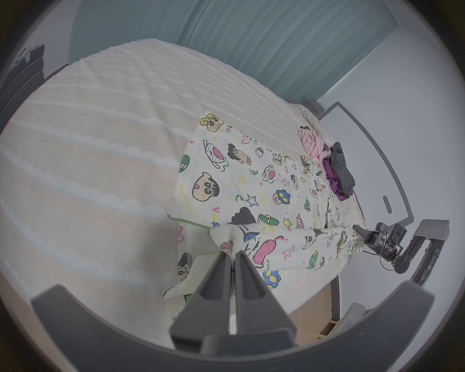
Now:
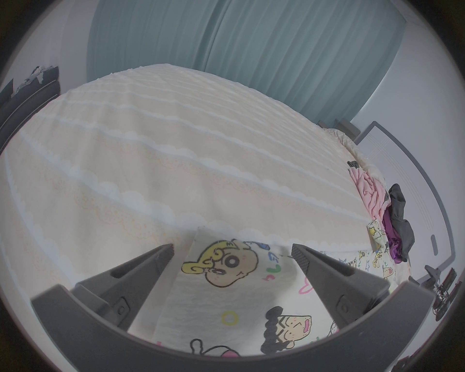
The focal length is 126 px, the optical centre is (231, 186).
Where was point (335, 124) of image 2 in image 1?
[303, 102]
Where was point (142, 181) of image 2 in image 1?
[179, 103]
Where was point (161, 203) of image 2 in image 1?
[189, 110]
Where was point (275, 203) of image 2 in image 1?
[233, 120]
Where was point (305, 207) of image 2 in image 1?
[249, 127]
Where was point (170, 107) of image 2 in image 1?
[178, 76]
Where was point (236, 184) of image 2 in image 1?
[215, 111]
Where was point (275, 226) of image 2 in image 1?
[232, 126]
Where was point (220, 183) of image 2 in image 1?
[209, 109]
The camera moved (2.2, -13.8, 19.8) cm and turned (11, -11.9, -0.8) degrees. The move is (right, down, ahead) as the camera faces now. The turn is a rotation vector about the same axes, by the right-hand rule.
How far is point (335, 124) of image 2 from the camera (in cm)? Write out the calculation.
In image 1: (303, 102)
Lens distortion: too large to triangulate
Estimated depth ≈ 117.0 cm
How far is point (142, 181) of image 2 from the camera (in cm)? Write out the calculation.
In image 1: (179, 103)
Lens distortion: too large to triangulate
Estimated depth ≈ 10.5 cm
